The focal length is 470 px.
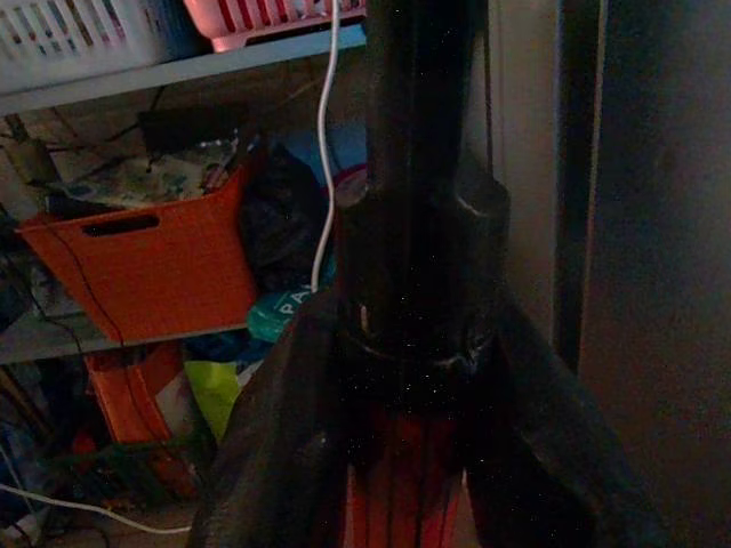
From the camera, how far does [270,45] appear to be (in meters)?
0.50

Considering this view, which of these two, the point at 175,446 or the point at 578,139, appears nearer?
the point at 578,139

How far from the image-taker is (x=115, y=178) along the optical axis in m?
0.69

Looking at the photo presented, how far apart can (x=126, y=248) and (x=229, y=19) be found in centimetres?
30.8

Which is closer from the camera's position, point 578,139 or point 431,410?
point 431,410

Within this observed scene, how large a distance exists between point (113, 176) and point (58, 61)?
222 millimetres

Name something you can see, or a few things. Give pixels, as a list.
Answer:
- teal bag [280,315]

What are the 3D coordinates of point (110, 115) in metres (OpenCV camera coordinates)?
(-0.484, -0.290, 0.842)

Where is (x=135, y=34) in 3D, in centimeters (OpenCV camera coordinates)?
(-25.8, -26.0, 49.6)

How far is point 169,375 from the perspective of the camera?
761 mm

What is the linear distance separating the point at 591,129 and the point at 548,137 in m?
0.06

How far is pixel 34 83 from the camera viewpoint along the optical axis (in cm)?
52.0

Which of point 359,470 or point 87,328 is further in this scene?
point 87,328

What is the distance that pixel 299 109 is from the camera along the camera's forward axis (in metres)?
0.86

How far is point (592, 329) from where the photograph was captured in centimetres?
41.1

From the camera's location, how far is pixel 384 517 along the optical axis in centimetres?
8.4

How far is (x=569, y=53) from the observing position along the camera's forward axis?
0.33 meters

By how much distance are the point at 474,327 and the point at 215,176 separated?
67.6cm
